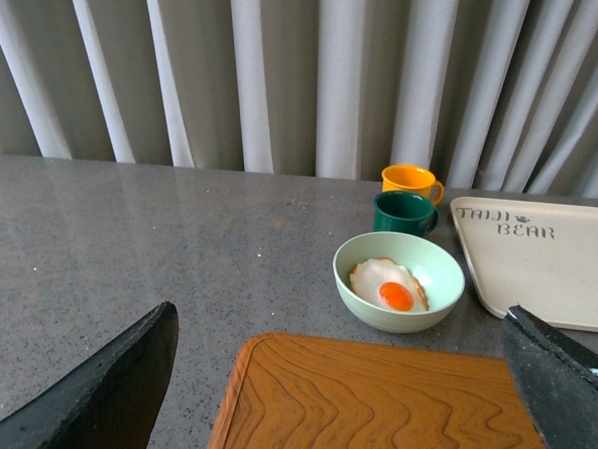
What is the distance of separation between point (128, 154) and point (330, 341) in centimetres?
55.0

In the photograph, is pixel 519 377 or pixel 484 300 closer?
pixel 519 377

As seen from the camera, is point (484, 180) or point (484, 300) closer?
point (484, 300)

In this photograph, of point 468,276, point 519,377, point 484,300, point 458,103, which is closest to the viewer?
point 519,377

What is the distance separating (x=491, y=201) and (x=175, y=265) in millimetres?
482

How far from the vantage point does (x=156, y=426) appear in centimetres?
31.1

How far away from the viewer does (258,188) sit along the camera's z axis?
669mm

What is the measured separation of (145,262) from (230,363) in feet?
0.649

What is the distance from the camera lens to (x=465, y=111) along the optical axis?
2.070 ft

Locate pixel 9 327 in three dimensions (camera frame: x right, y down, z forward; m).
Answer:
(-0.292, 0.104, 0.401)

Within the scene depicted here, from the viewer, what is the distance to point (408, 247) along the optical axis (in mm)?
456

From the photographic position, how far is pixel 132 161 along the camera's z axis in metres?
0.743

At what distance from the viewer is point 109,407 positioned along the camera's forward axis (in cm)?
7.0

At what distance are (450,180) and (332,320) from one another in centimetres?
40.8

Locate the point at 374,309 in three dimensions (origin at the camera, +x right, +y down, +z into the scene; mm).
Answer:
(66, 74, 352)

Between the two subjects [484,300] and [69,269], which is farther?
[69,269]

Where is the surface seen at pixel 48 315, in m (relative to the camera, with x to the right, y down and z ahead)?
(-0.261, 0.095, 0.415)

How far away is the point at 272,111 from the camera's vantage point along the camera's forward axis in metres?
0.644

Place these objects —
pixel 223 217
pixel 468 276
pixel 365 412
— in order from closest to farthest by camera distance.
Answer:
pixel 365 412 < pixel 468 276 < pixel 223 217

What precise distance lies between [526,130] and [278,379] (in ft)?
1.784

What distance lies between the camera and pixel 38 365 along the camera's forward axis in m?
0.360

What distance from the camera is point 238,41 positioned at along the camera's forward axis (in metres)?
0.592

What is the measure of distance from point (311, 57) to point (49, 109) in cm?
46.4
